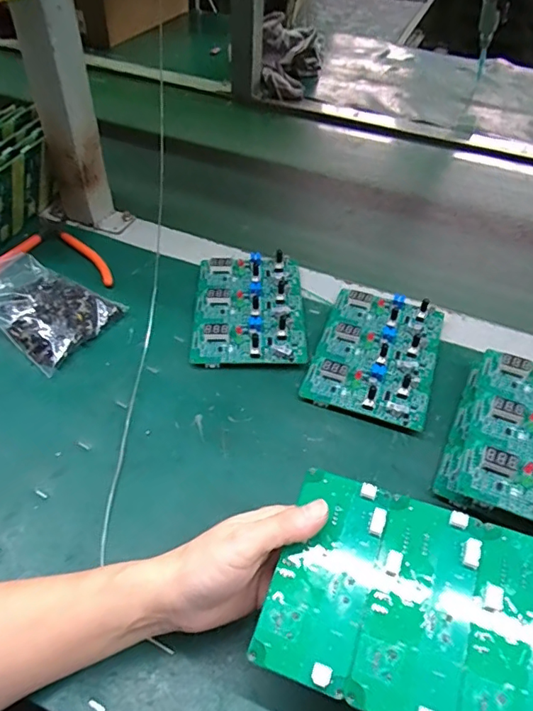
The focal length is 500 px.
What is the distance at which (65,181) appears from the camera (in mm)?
571

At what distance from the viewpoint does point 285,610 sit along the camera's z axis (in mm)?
260

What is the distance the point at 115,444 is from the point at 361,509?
20.9 cm

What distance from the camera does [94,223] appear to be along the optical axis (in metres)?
0.594

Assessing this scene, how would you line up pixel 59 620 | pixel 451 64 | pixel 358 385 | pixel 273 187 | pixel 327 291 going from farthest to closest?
pixel 451 64, pixel 273 187, pixel 327 291, pixel 358 385, pixel 59 620

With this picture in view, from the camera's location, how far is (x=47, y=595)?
272 mm

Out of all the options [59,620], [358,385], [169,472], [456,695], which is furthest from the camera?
[358,385]

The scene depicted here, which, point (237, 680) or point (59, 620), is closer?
point (59, 620)

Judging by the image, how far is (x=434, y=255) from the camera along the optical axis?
1.973ft

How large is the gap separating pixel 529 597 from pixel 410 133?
0.744 m

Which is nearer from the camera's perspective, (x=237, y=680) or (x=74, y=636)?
(x=74, y=636)

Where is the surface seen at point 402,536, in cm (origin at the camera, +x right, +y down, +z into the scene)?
(7.5, 10.0, 27.6)

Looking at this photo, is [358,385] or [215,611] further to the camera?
[358,385]

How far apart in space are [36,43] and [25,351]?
287mm

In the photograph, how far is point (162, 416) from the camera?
16.50 inches

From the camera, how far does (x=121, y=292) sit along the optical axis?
525 millimetres

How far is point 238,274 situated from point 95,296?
147 mm

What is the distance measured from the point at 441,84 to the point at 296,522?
981 millimetres

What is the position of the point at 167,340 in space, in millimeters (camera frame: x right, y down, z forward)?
(-94, -14, 473)

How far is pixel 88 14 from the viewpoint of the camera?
0.972 metres

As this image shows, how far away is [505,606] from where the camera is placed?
0.250m

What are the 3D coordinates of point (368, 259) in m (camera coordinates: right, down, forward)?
(0.123, -0.115, 0.600)

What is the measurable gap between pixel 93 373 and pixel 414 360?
289 mm
